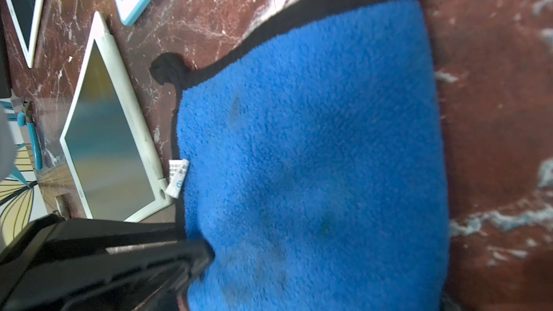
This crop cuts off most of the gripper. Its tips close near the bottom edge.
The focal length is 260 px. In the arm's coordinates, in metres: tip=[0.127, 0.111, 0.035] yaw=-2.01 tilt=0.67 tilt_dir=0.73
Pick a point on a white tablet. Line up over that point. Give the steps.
White tablet: pixel (107, 144)
Going straight down, the gripper lands at: (316, 286)
Error right in the picture ≈ -0.255 m
Error up in the picture ≈ 0.024 m
Picture right, in the arm's axes = (cos(yaw), sin(yaw)) = (cos(-2.01), sin(-2.01)) = (-0.425, -0.905)
Picture up, in the arm's axes = (-sin(yaw), cos(yaw)) = (0.905, -0.425)
Move = error right × picture right + error up × picture up = -0.255 × (-0.425, -0.905) + 0.024 × (0.905, -0.425) = (0.130, 0.221) m
Goal = tip + move = (0.127, 0.111) + (0.130, 0.221) = (0.257, 0.332) m
Length of the move = √(0.130² + 0.221²) = 0.256 m
Lined up already (within 0.02 m)? 0.256 ≥ 0.02, so no
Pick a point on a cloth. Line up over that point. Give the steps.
Cloth: pixel (307, 133)
Going straight down, the gripper lands at: (316, 286)
Error right in the picture ≈ -0.008 m
Error up in the picture ≈ 0.056 m
Picture right, in the arm's axes = (cos(yaw), sin(yaw)) = (cos(-2.01), sin(-2.01)) = (-0.425, -0.905)
Picture up, in the arm's axes = (-sin(yaw), cos(yaw)) = (0.905, -0.425)
Move = error right × picture right + error up × picture up = -0.008 × (-0.425, -0.905) + 0.056 × (0.905, -0.425) = (0.054, -0.017) m
Goal = tip + move = (0.127, 0.111) + (0.054, -0.017) = (0.181, 0.094) m
Length of the move = √(0.054² + (-0.017)²) = 0.057 m
Lined up already (within 0.02 m)? 0.057 ≥ 0.02, so no
